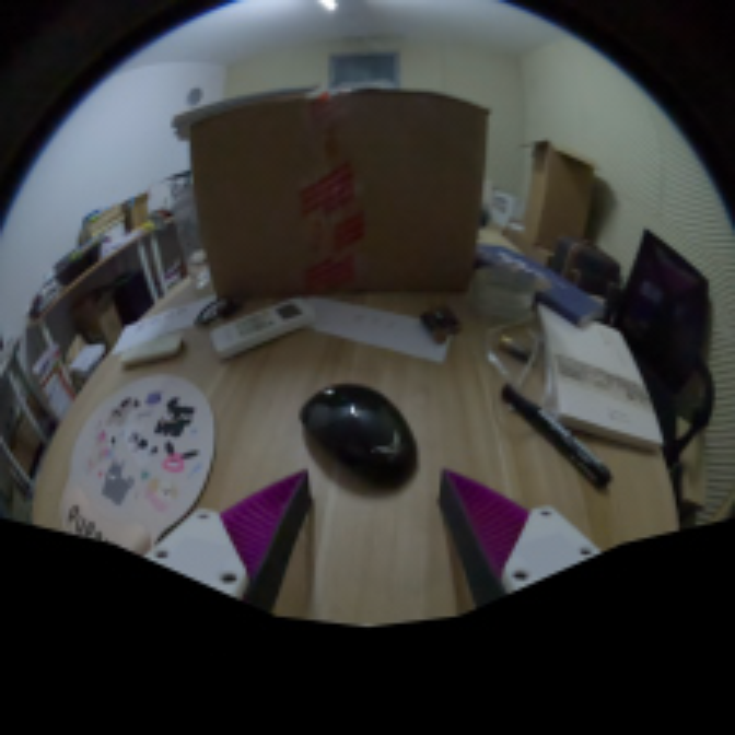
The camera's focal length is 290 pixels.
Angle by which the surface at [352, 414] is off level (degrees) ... 7
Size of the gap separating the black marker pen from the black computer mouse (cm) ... 11
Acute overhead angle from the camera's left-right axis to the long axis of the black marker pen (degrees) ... 53
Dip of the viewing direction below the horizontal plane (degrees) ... 41
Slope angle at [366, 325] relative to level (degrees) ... 1
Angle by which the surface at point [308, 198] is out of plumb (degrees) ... 1
